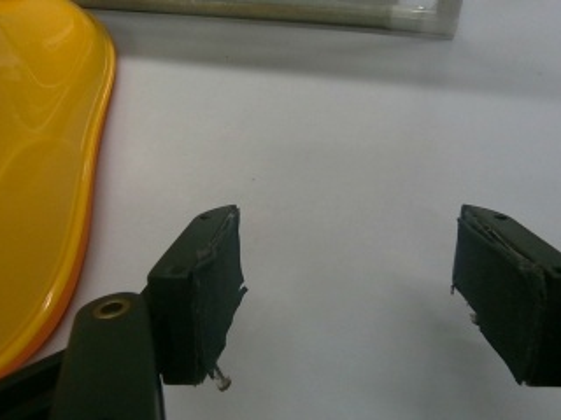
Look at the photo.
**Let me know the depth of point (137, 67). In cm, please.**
21.1 cm.

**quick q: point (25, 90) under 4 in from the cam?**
No.

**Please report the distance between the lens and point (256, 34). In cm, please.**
21.1 cm.

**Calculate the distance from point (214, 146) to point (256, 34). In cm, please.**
8.2 cm.

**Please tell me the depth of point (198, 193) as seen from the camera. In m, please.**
0.157 m.

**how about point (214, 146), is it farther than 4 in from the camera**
Yes.

